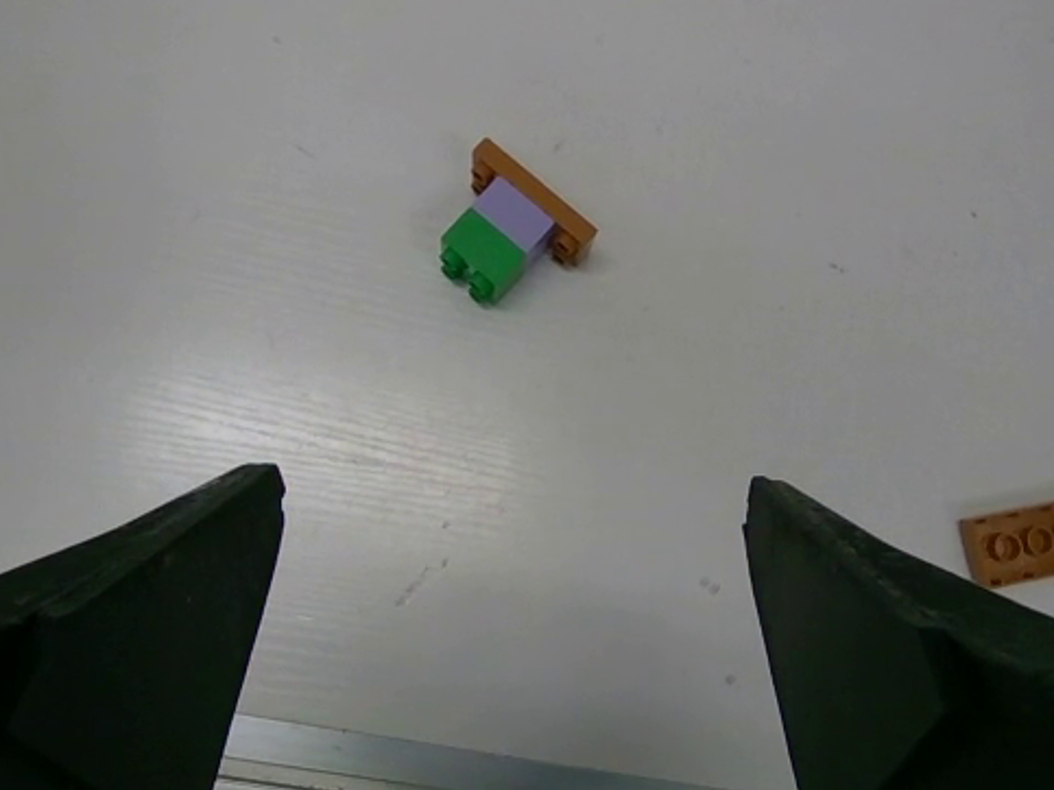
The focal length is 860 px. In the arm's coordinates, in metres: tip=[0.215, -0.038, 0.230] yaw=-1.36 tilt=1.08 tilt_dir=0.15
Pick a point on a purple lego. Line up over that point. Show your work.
Purple lego: at (502, 204)
Spot straight below the gripper: (476, 536)
Gap right in the picture ≈ 0.008 m
Gap up in the picture ≈ 0.136 m
Picture right, in the arm's axes = (cos(yaw), sin(yaw)) = (cos(-1.36), sin(-1.36)) = (0.209, -0.978)
Picture up, in the arm's axes = (-sin(yaw), cos(yaw)) = (0.978, 0.209)
Move = gap right · picture right + gap up · picture up = 0.008 · (0.209, -0.978) + 0.136 · (0.978, 0.209) = (0.135, 0.021) m
Goal = tip + move = (0.215, -0.038) + (0.135, 0.021) = (0.350, -0.017) m
Length of the move = √(0.135² + 0.021²) = 0.137 m
Lined up before moving (within 0.02 m)? 0.137 ≥ 0.02, so no
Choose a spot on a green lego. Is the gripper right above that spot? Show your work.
Green lego: at (483, 258)
Spot straight below the gripper: (476, 536)
Gap right in the picture ≈ 0.000 m
Gap up in the picture ≈ 0.113 m
Picture right, in the arm's axes = (cos(yaw), sin(yaw)) = (cos(-1.36), sin(-1.36)) = (0.209, -0.978)
Picture up, in the arm's axes = (-sin(yaw), cos(yaw)) = (0.978, 0.209)
Move = gap right · picture right + gap up · picture up = 0.000 · (0.209, -0.978) + 0.113 · (0.978, 0.209) = (0.111, 0.024) m
Goal = tip + move = (0.215, -0.038) + (0.111, 0.024) = (0.326, -0.014) m
Length of the move = √(0.111² + 0.024²) = 0.114 m
Lined up (within 0.02 m)? 0.114 ≥ 0.02, so no
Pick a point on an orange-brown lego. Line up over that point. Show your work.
Orange-brown lego: at (1050, 540)
Spot straight below the gripper: (476, 536)
Gap right in the picture ≈ 0.256 m
Gap up in the picture ≈ 0.000 m
Picture right, in the arm's axes = (cos(yaw), sin(yaw)) = (cos(-1.36), sin(-1.36)) = (0.209, -0.978)
Picture up, in the arm's axes = (-sin(yaw), cos(yaw)) = (0.978, 0.209)
Move = gap right · picture right + gap up · picture up = 0.256 · (0.209, -0.978) + 0.000 · (0.978, 0.209) = (0.054, -0.250) m
Goal = tip + move = (0.215, -0.038) + (0.054, -0.250) = (0.269, -0.288) m
Length of the move = √(0.054² + (-0.250)²) = 0.256 m
Lined up before moving (within 0.02 m)? 0.256 ≥ 0.02, so no
